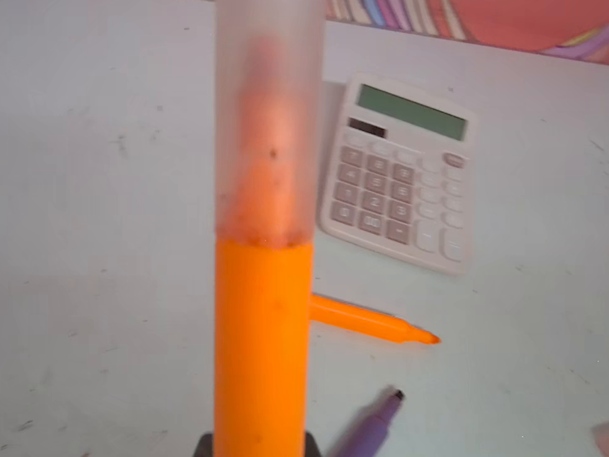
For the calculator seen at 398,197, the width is 121 mm.
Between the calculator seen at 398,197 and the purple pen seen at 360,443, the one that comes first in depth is the purple pen.
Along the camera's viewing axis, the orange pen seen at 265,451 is 61 mm out.
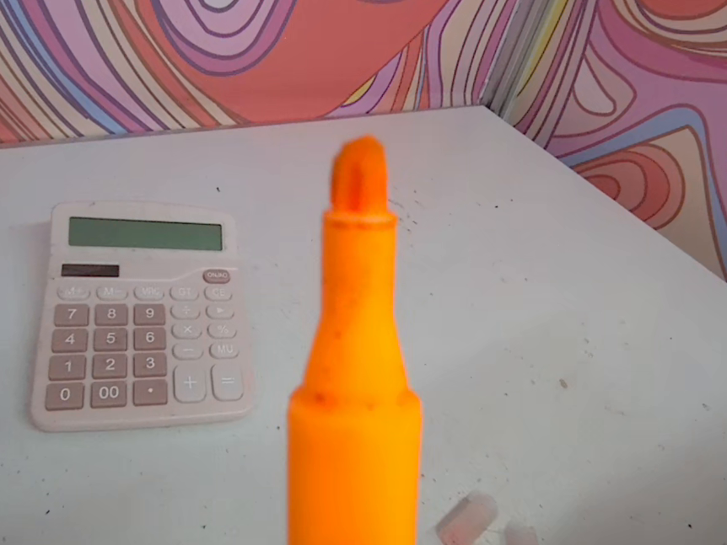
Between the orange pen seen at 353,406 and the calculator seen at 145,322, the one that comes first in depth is the orange pen.
